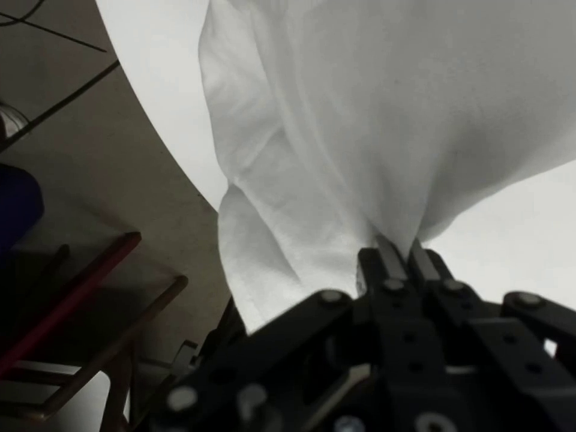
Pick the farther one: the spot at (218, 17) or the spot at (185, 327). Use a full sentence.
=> Between the spot at (185, 327) and the spot at (218, 17), the one that lies farther from the camera is the spot at (185, 327).
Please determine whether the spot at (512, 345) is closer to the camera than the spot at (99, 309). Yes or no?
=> yes
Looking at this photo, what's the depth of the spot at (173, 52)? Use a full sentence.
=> The camera sees the spot at (173, 52) at a depth of 42.7 cm.
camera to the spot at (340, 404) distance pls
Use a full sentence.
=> The z-distance from the camera to the spot at (340, 404) is 9.0 cm.
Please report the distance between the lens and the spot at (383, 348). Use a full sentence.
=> The distance from the camera to the spot at (383, 348) is 9.5 cm.
